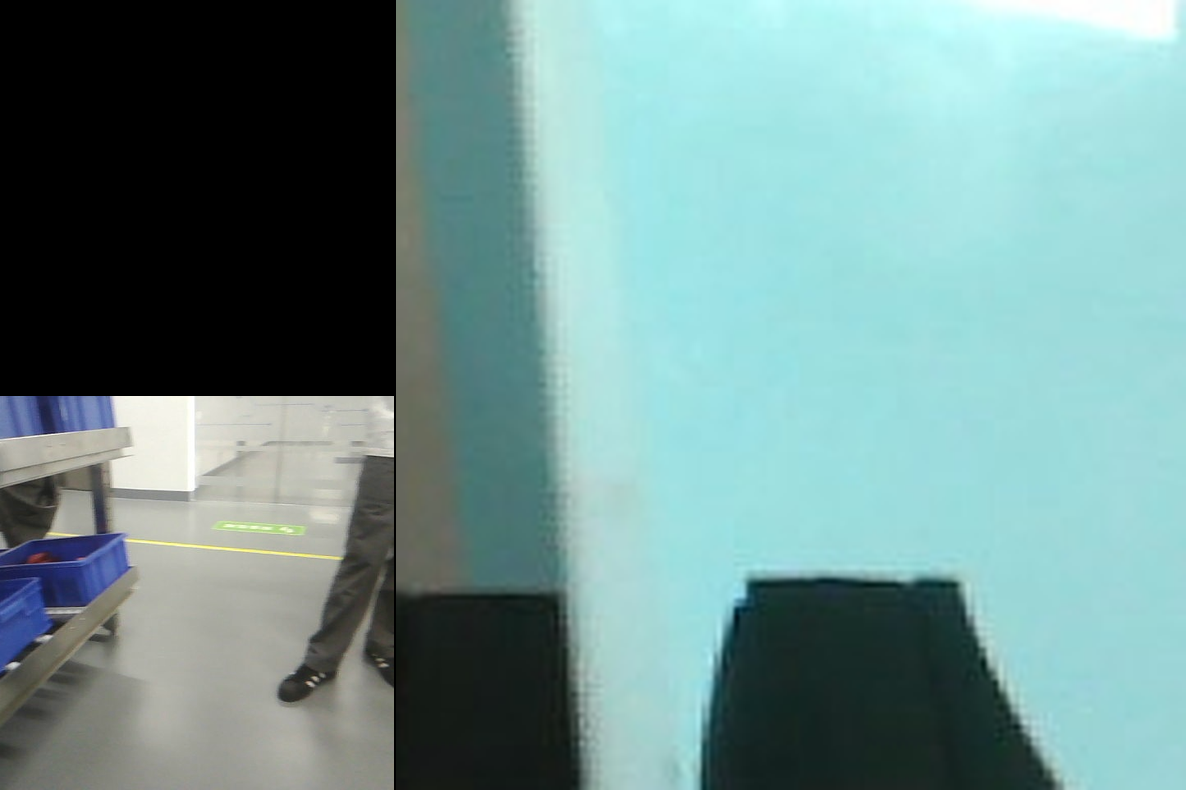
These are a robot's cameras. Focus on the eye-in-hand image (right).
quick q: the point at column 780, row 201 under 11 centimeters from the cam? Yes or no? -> no
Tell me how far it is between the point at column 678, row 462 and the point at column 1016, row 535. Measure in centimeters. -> about 3.6 centimeters
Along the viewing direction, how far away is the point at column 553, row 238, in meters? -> about 0.110 meters
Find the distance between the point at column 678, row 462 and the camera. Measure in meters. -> about 0.214 meters
